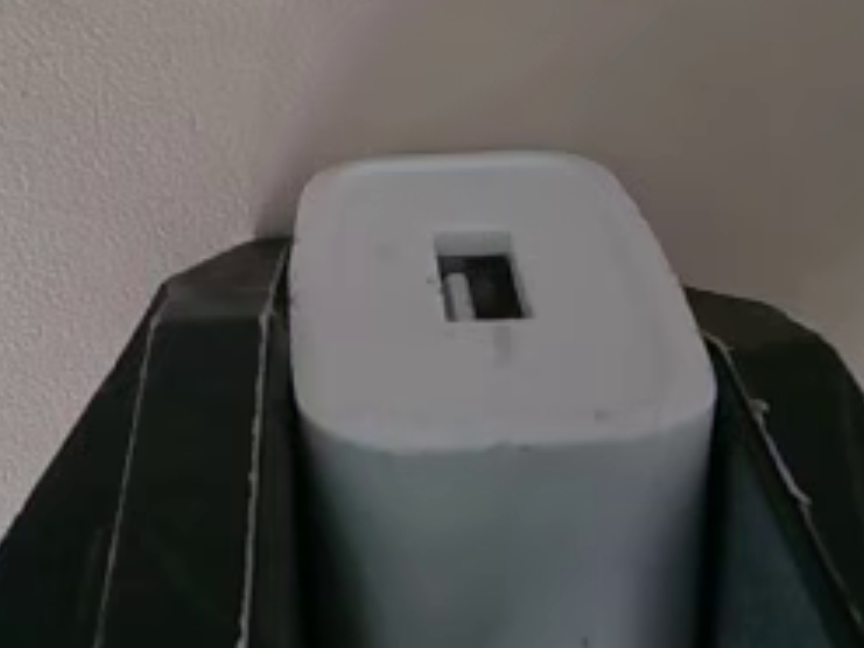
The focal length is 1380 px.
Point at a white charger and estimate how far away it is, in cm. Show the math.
Pixel: (498, 352)
Endpoints: (319, 569), (693, 563)
Span in pixels = √((693 − 319)² + (569 − 563)²) = 374 px
Physical span ≈ 2.0 cm
Depth = focal length × physical span ÷ span in pixels = 1380 × 2.0 ÷ 374 = 7.4 cm
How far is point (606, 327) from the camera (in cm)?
7.8
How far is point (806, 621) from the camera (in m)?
0.064
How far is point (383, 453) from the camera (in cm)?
7.0
